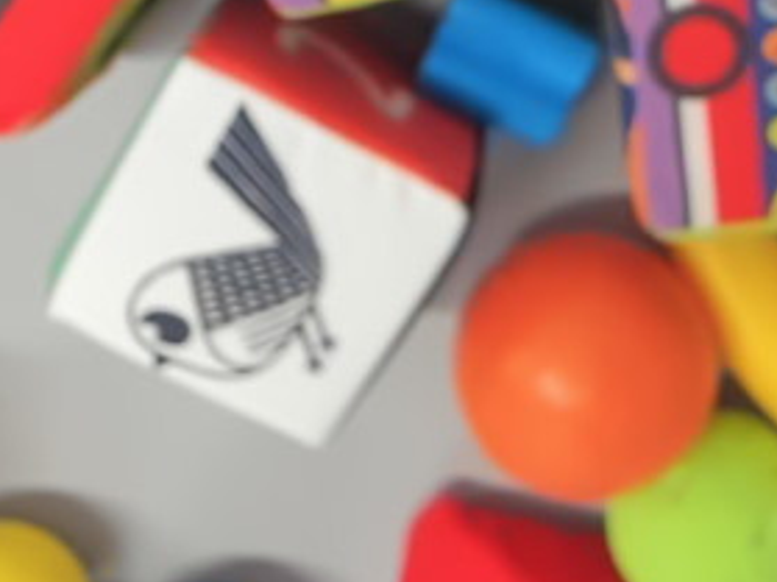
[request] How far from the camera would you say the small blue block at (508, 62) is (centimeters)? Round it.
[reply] Approximately 37 centimeters.
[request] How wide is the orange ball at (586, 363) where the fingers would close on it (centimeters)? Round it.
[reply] It's about 7 centimeters across.
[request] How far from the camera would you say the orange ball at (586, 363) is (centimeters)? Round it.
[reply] The camera is 36 centimeters from the orange ball at (586, 363).
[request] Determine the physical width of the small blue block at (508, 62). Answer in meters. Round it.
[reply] roughly 0.04 meters
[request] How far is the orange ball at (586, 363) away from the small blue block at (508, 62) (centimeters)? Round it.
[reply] The distance is about 8 centimeters.
